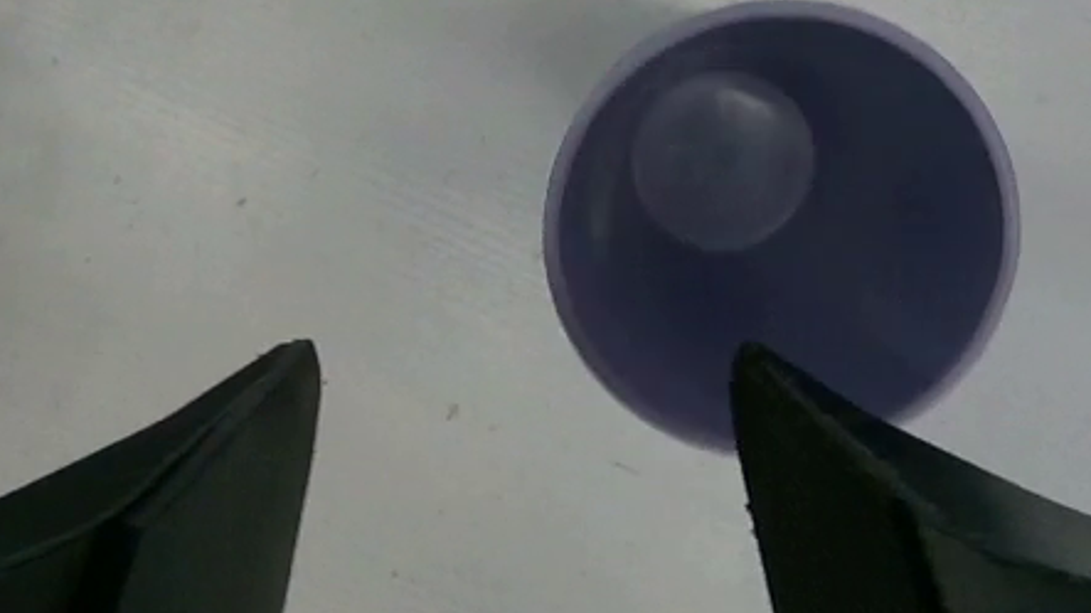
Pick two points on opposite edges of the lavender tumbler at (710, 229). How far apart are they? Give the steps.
Physical size ≈ 8.1 cm
Opposite edges: (544, 257), (1010, 179)
Size in pixels = √((1010 − 544)² + (257 − 179)²) = 472 px
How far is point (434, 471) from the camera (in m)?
0.343
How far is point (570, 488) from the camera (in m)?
0.341
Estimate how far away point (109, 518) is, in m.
0.074
